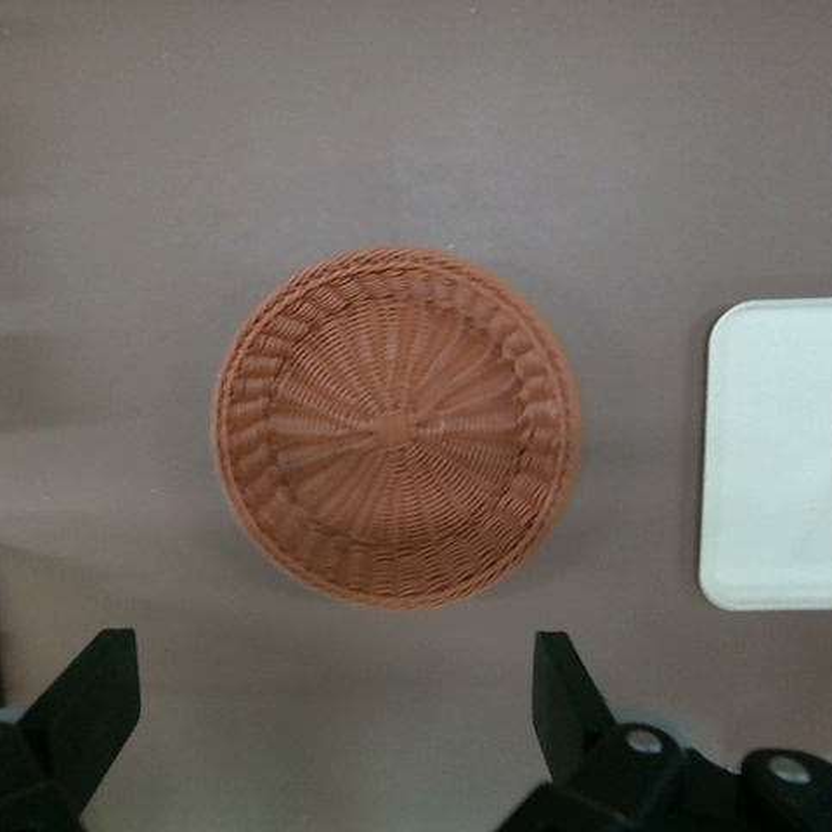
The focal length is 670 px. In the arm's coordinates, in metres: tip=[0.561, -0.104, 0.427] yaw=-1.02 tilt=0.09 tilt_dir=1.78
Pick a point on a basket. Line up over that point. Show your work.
Basket: at (396, 408)
Spot straight below the gripper: (413, 419)
Offset right in the picture: about -0.015 m
Offset up in the picture: about 0.010 m
Picture right, in the arm's axes = (cos(yaw), sin(yaw)) = (cos(-1.02), sin(-1.02)) = (0.523, -0.852)
Picture up, in the arm's axes = (-sin(yaw), cos(yaw)) = (0.852, 0.523)
Move = offset right * picture right + offset up * picture up = -0.015 * (0.523, -0.852) + 0.010 * (0.852, 0.523) = (0.001, 0.018) m
New position = tip + move = (0.561, -0.104) + (0.001, 0.018) = (0.562, -0.086) m
Length of the move = sqrt(0.001^2 + 0.018^2) = 0.018 m
Lined up already (within 0.02 m)? 0.018 < 0.02, so yes
